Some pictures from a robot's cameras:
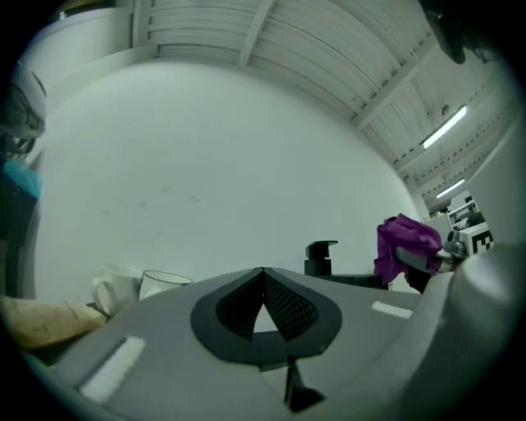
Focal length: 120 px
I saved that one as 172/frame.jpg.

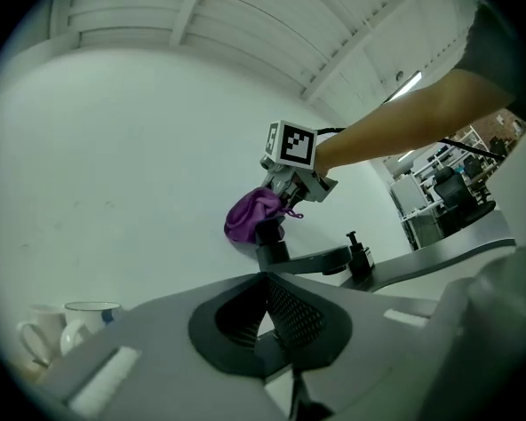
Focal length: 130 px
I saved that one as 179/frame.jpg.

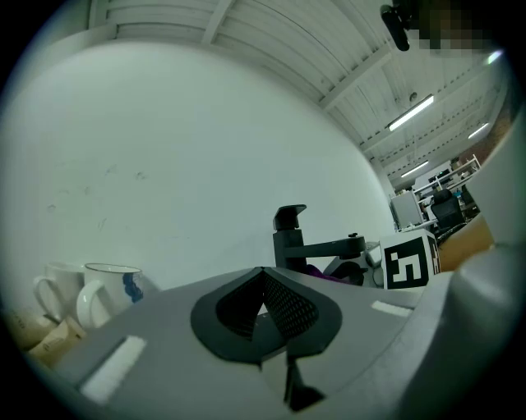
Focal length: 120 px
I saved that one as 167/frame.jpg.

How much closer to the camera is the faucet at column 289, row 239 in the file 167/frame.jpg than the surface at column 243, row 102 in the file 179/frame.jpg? 36.2 cm
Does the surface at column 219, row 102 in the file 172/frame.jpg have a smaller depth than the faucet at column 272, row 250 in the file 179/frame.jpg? no
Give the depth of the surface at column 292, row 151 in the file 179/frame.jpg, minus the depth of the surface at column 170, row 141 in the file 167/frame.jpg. -3.4 cm
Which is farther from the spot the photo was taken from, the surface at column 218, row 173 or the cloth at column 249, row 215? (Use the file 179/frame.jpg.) the surface at column 218, row 173
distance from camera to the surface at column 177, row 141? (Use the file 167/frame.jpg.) 22.9 cm
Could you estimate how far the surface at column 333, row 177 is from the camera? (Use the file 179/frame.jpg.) 65.7 cm
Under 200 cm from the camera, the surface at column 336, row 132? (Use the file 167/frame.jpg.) yes
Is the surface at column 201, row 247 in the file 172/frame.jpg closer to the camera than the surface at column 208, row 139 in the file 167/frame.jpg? yes
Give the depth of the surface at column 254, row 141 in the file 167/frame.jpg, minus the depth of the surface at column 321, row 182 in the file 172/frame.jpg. -7.8 cm
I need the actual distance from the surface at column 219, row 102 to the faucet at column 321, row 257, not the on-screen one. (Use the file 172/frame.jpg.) 69.2 cm
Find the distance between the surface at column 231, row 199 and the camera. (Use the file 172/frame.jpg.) 28.3 cm
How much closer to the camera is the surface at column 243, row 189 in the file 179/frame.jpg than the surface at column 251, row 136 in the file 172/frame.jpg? 8.8 cm
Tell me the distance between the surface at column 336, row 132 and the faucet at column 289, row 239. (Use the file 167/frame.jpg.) 170.2 cm
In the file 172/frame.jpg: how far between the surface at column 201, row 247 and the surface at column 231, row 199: 12.6 cm
